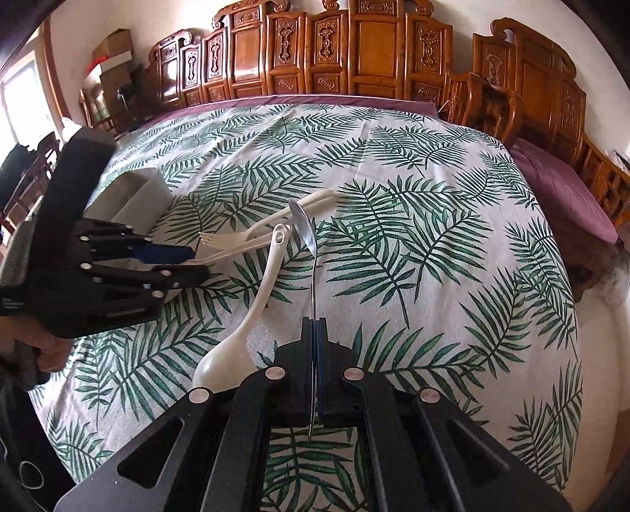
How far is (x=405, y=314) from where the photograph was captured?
17.2 centimetres

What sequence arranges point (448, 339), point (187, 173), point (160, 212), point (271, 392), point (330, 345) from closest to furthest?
1. point (271, 392)
2. point (330, 345)
3. point (448, 339)
4. point (160, 212)
5. point (187, 173)

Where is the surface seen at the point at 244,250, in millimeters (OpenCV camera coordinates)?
(-65, -15, 223)

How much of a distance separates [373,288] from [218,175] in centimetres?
27.0

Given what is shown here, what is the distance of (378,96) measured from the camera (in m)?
0.906

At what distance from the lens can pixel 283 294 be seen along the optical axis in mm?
192

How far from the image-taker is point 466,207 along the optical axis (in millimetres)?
242

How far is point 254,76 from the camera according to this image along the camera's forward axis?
1.009 m

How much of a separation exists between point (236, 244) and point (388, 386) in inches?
7.64

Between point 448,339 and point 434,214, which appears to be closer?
point 448,339

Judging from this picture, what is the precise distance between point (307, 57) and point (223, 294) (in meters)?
1.246

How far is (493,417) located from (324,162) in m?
0.338

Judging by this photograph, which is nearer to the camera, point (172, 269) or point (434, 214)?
point (172, 269)

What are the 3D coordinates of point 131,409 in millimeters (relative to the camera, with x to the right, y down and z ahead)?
(-150, 118, 131)

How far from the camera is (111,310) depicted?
0.312 feet

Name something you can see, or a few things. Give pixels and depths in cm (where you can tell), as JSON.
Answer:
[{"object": "leaf-print tablecloth", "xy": [433, 236], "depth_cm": 21.8}, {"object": "metal spoon", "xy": [304, 227]}]

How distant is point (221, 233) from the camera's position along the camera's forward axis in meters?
0.241

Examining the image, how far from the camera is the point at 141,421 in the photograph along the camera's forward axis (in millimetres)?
126
